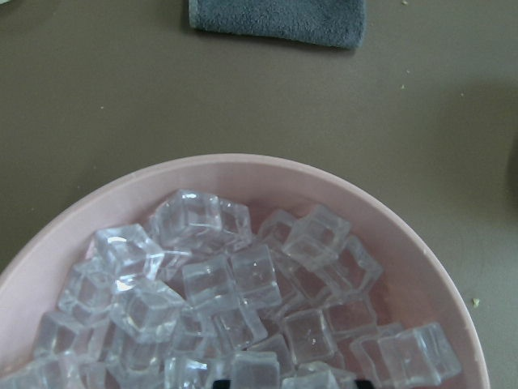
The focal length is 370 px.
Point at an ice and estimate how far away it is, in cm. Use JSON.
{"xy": [252, 265], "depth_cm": 19.0}
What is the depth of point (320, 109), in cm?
26.4
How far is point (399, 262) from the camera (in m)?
0.171
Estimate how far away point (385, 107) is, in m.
0.271
